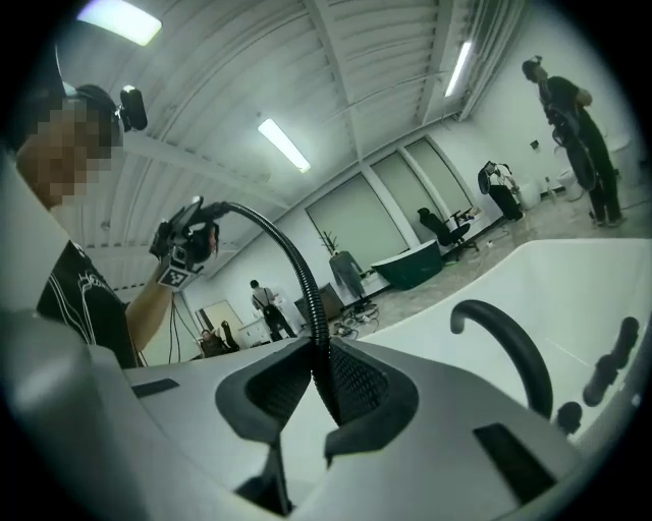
1. Which one's nearer, point (279, 255) or point (416, 275)?
Point (416, 275), it seems.
2. Which has the larger depth value, point (414, 268) or point (222, 232)?
That's point (222, 232).
3. For this image, determine the depth of point (345, 298).
Looks like 3.28 meters.
4. Distance between point (416, 275) and point (414, 268) please
~0.13 meters
5. distance point (316, 186) and point (222, 232)
Roughly 2.30 meters in a straight line.
6. Depth of point (360, 248) from the viewer?
It's 3.24 meters away.
7. How far off is point (316, 186) from whoever took this picture?
Looks like 3.14 meters.
8. Quick check: how far is point (360, 248) from point (279, 255)?
About 1.91 meters apart.
